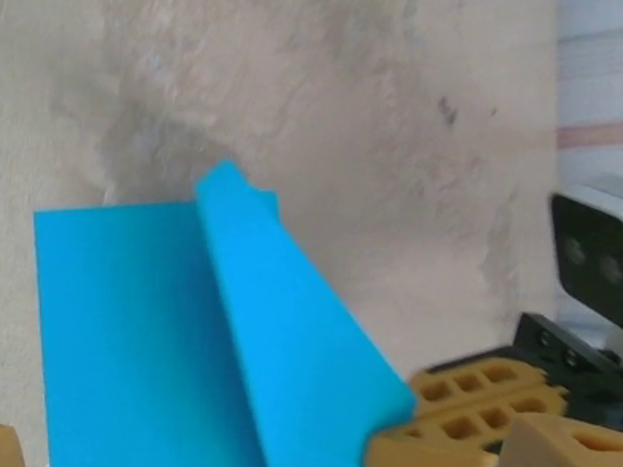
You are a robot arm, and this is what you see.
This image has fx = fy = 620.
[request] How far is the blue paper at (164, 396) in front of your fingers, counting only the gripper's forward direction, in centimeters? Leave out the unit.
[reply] 9.2
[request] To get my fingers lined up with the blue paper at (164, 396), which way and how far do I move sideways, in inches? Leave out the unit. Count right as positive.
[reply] -1.2
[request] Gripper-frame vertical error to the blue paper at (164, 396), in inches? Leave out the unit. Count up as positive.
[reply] -2.9
